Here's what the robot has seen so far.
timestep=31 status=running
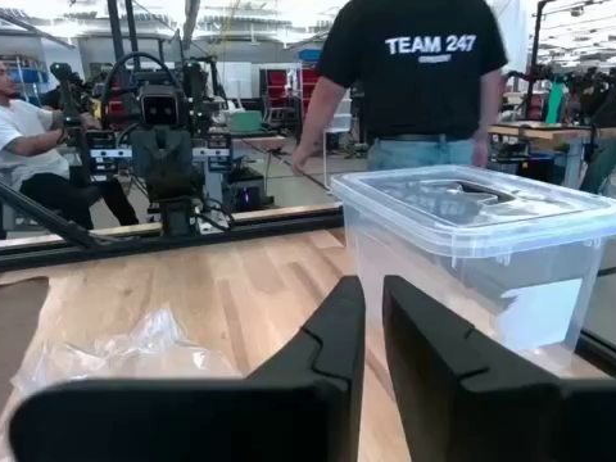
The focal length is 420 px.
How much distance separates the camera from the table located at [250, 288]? 529 millimetres.
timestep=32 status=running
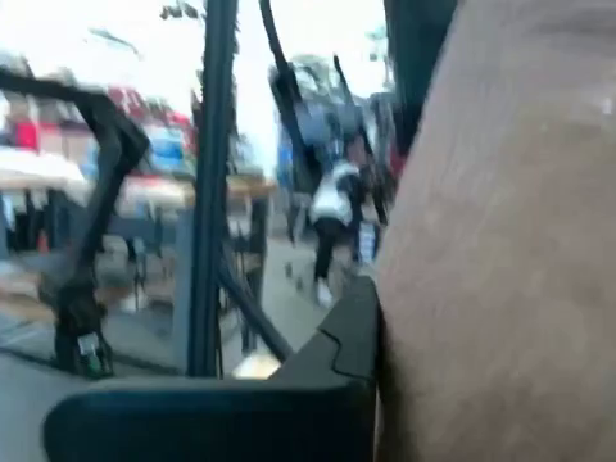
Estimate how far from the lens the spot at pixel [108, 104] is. 664 millimetres.
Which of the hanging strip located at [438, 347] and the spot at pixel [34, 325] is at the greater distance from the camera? The spot at pixel [34, 325].
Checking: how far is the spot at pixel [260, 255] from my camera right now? 1915 millimetres.
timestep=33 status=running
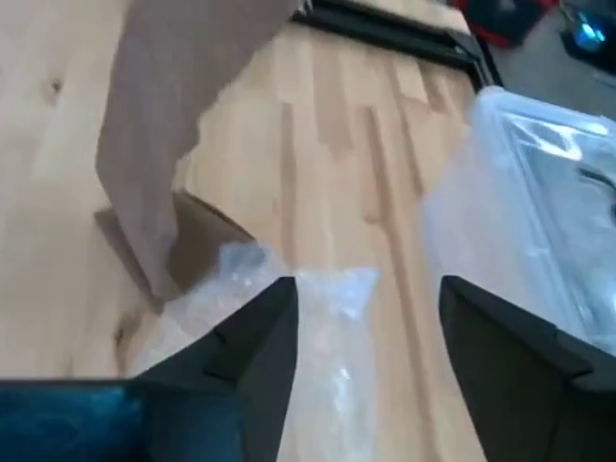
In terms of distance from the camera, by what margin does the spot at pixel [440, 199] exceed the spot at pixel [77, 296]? 107 millimetres.
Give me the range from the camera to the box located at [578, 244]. 302 millimetres.
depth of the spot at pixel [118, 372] 308 millimetres.
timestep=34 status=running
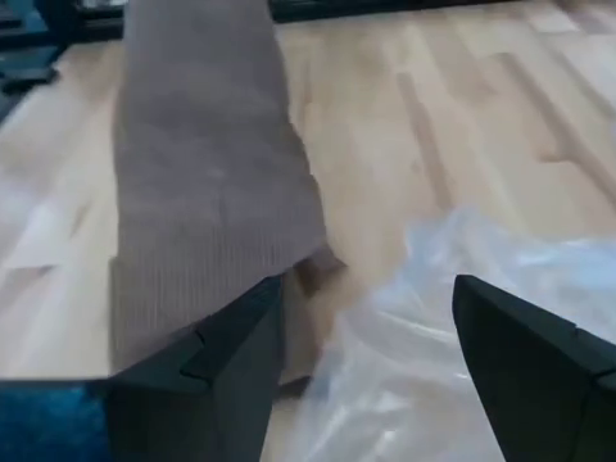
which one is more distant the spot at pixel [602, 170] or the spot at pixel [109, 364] The spot at pixel [602, 170].
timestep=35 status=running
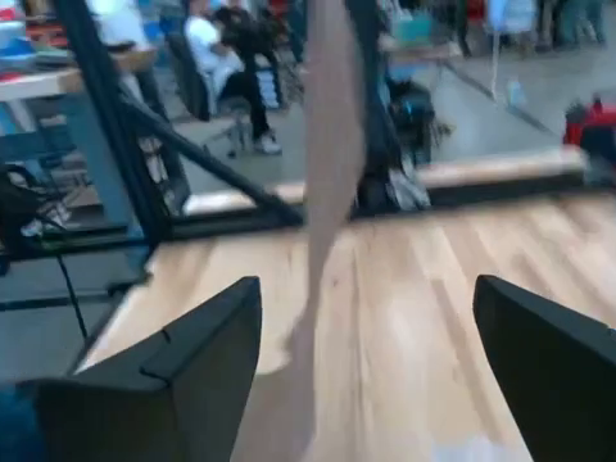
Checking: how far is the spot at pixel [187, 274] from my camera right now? 612 millimetres.
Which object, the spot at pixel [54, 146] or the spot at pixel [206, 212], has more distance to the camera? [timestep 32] The spot at pixel [54, 146].
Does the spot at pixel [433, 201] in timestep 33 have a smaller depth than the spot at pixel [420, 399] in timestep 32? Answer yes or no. No.
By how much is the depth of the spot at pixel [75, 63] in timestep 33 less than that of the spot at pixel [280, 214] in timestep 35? 239 millimetres.
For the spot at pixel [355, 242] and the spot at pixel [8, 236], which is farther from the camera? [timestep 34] The spot at pixel [8, 236].
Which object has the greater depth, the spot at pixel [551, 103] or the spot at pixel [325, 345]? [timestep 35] The spot at pixel [551, 103].
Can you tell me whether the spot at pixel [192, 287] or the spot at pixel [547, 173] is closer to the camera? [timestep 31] The spot at pixel [192, 287].
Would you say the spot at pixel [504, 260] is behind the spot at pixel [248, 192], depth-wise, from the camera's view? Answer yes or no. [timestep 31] No.
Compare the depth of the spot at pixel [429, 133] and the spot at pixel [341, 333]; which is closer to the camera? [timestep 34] The spot at pixel [341, 333].
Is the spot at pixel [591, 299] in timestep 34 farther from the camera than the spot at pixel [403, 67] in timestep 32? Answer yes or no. Yes.
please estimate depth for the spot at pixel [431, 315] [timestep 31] 79 millimetres.
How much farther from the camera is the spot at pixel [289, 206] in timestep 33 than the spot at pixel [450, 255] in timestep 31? 139 millimetres.
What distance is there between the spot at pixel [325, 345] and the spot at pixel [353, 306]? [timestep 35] 68 millimetres.
